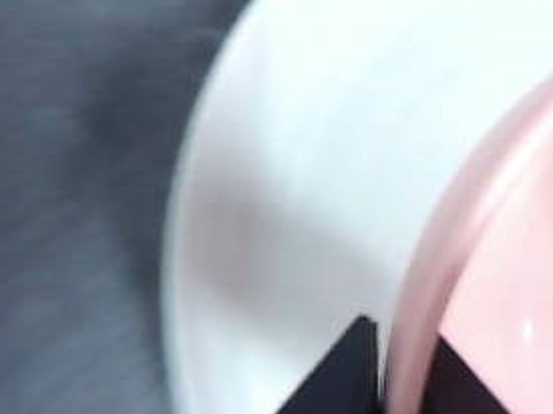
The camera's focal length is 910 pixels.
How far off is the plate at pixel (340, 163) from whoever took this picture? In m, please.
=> ~0.209m.
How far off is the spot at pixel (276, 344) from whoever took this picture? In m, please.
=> ~0.199m.
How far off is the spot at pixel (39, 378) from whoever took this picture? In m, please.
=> ~0.197m.
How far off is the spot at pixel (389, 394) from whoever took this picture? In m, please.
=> ~0.100m.
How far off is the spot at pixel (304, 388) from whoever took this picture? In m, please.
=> ~0.103m.
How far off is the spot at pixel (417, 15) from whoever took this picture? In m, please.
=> ~0.214m.
